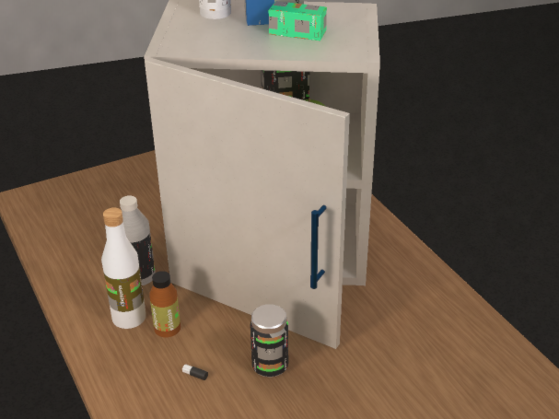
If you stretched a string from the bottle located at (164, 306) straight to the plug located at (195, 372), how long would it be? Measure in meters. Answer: 0.13 m
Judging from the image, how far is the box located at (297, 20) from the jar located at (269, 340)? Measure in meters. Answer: 0.51 m
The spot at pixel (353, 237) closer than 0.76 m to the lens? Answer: no
